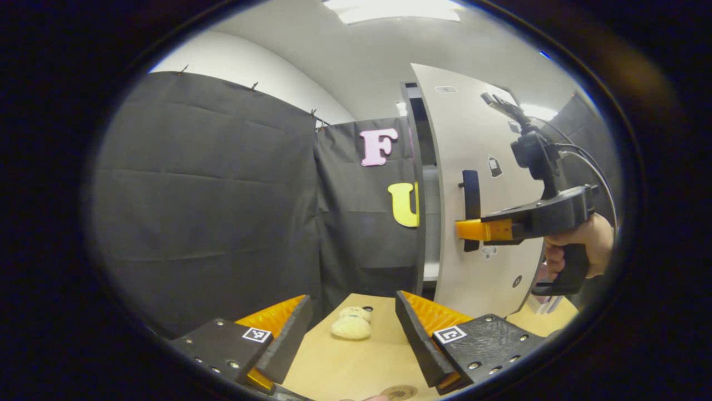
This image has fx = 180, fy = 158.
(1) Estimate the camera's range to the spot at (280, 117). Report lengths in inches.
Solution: 42.3 inches
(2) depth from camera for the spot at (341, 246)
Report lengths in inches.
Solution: 45.0 inches
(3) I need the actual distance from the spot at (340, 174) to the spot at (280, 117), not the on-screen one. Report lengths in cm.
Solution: 66.5 centimetres
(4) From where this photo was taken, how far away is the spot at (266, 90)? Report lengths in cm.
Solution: 114.5 centimetres
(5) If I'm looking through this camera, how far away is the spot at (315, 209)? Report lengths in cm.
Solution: 124.3 centimetres
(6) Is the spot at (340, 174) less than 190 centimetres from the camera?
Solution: Yep
